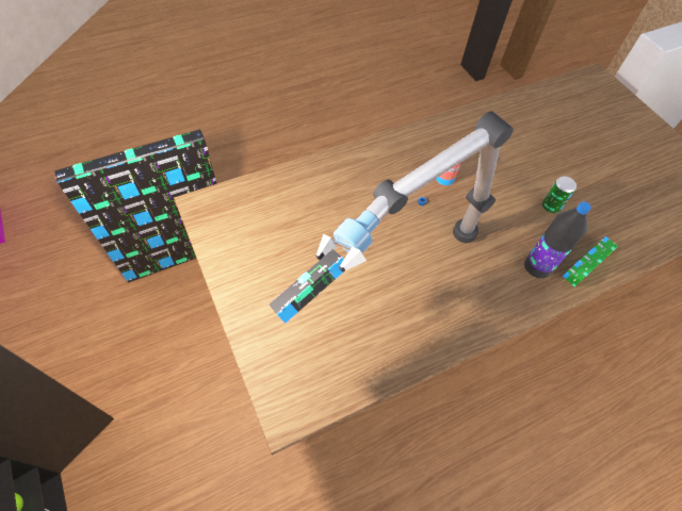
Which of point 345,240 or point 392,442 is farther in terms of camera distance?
point 392,442

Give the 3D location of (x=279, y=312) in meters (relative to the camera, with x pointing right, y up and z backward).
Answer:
(-0.134, -0.124, -1.042)

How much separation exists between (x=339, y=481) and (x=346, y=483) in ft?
0.10

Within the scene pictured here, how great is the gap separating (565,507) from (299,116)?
2.34 metres

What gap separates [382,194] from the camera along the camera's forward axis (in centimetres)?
114.4

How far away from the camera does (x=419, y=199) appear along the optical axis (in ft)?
5.29

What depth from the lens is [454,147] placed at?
1108mm

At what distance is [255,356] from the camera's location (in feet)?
4.32

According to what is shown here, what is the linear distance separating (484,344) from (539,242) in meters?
0.34

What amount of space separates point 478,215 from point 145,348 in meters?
1.50

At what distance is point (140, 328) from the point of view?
2113 millimetres

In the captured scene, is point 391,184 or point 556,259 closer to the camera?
point 391,184

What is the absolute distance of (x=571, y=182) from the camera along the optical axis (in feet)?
5.05

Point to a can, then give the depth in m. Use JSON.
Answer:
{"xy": [558, 194], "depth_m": 1.545}

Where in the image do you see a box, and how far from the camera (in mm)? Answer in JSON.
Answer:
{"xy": [589, 261], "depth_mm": 1481}

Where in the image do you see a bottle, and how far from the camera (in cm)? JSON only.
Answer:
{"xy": [557, 241], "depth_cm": 132.8}

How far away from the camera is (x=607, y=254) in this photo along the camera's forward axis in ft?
4.91

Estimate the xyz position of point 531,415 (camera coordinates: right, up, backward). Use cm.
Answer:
(79.2, -66.8, -199.0)

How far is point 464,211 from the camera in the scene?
161.3 cm

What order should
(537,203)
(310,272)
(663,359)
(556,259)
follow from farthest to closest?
(663,359) > (537,203) > (556,259) > (310,272)
